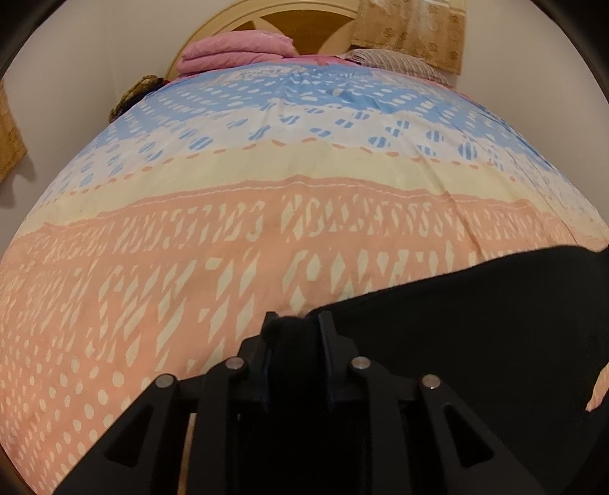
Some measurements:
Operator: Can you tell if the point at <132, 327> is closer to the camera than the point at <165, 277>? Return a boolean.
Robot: true
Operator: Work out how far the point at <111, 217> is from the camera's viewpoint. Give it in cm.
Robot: 17.5 cm
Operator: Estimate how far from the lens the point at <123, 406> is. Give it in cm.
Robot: 8.4 cm
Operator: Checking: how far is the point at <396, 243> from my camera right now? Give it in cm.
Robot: 15.2 cm
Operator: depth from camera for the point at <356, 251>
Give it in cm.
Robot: 14.7 cm
